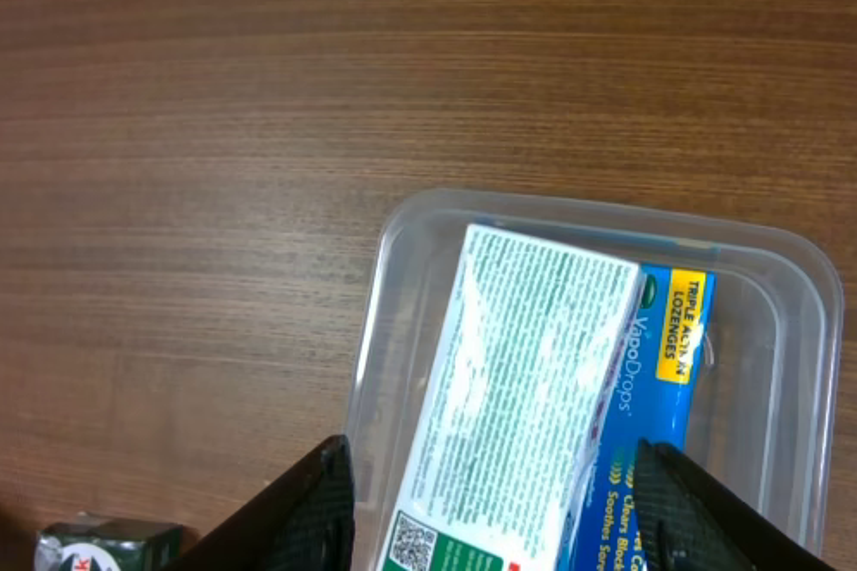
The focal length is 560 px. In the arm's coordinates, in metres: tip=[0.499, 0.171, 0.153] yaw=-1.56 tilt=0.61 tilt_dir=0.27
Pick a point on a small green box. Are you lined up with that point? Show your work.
Small green box: at (90, 544)
Where the gripper would land if lowered vertically: (547, 421)
Error right in the image ≈ -0.229 m
Error up in the image ≈ -0.075 m
Image right, in the arm's axes = (cos(yaw), sin(yaw)) = (cos(-1.56), sin(-1.56)) = (0.011, -1.000)
Image up, in the arm's axes = (-sin(yaw), cos(yaw)) = (1.000, 0.011)
Move = error right × image right + error up × image up = -0.229 × (0.011, -1.000) + (-0.075) × (1.000, 0.011) = (-0.078, 0.228) m
Target = tip + move = (0.499, 0.171) + (-0.078, 0.228) = (0.421, 0.399) m
Length of the move = √((-0.078)² + 0.228²) = 0.241 m
Lined up (within 0.02 m)? 0.241 ≥ 0.02, so no
